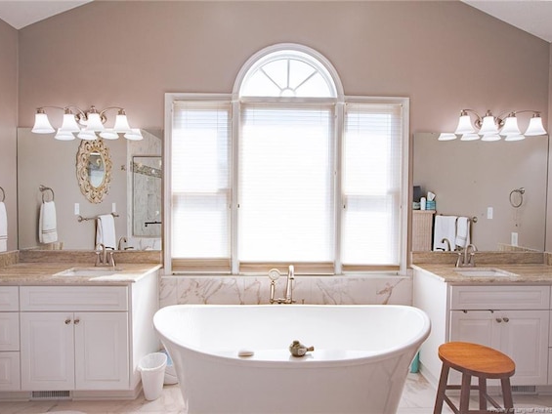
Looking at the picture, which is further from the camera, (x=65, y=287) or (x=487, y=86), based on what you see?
(x=487, y=86)

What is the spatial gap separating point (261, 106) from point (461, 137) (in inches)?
63.2

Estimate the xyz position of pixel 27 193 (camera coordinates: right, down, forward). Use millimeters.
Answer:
(-1917, -102, 2905)

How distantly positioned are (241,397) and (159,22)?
267cm

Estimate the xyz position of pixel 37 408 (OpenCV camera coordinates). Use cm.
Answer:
(-152, 128, 239)

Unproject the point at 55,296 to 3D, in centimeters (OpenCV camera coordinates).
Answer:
(-141, 57, 240)

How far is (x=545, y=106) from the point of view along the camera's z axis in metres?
2.95

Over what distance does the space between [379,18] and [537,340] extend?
2.58 metres

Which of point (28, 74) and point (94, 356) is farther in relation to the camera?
point (28, 74)

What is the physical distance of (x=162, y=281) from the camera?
9.60ft

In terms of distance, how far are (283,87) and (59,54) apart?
175 cm

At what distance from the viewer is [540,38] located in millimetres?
2923

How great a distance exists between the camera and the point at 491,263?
2.97 meters

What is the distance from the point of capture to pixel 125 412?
7.69 ft

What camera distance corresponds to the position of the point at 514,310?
2457 mm

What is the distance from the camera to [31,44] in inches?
113

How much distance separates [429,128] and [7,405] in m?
3.56

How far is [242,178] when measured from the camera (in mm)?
2923

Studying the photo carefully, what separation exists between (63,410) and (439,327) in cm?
252

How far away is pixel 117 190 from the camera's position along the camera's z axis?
2915 millimetres

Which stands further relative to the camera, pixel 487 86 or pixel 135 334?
pixel 487 86
